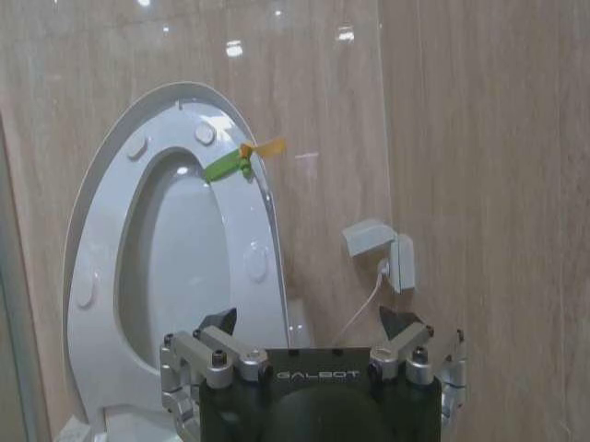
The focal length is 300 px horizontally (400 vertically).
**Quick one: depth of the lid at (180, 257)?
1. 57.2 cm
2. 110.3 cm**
1

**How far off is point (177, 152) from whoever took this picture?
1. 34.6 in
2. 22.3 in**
2

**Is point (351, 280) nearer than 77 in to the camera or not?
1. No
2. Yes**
2

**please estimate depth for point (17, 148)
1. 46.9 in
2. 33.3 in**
2

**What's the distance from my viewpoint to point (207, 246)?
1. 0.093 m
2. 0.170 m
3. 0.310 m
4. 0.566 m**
4

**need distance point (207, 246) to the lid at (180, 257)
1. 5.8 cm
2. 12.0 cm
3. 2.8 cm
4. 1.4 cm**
1

